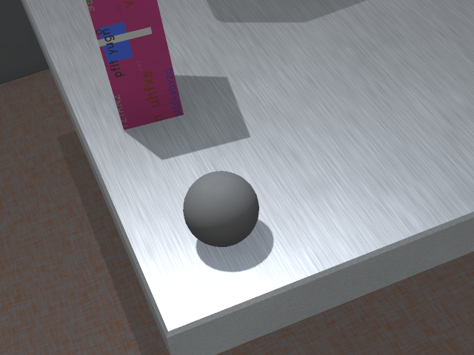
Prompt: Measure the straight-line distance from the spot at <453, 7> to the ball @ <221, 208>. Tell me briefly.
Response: My estimate is 26 cm.

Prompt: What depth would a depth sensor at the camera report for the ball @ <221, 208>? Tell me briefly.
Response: The camera is 47 cm from the ball @ <221, 208>.

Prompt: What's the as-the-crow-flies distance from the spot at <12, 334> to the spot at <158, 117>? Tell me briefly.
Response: Around 110 cm, point to point.

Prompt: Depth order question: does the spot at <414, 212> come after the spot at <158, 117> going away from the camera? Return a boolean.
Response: false

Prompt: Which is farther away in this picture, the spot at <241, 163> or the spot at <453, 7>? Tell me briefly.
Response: Farther: the spot at <453, 7>

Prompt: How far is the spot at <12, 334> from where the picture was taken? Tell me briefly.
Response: It's 160 cm away.

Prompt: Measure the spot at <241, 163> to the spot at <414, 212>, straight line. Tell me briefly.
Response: Roughly 11 cm in a straight line.

